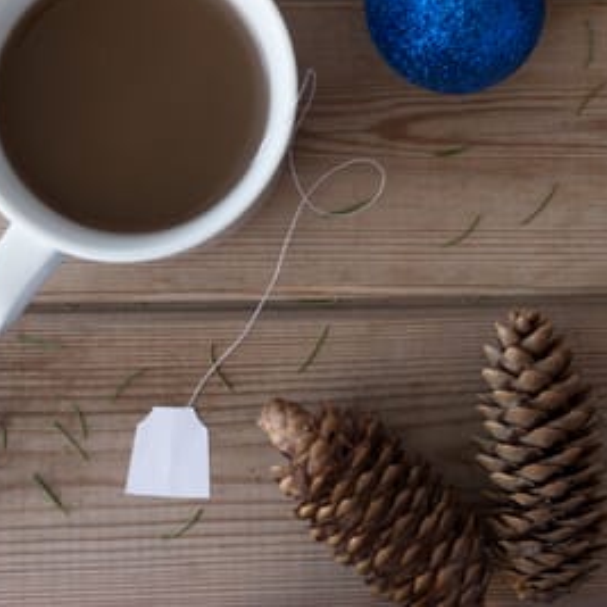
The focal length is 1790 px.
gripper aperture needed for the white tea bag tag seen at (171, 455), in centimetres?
Best guess: 2.6 centimetres.
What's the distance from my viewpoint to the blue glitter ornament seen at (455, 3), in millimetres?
Looks like 480 millimetres.
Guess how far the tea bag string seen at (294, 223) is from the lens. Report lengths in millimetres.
Depth: 532 millimetres.
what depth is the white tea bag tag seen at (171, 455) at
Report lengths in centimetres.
Its depth is about 52.5 centimetres.
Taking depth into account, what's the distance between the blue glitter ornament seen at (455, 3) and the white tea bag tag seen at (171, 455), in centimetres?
About 15.8 centimetres.
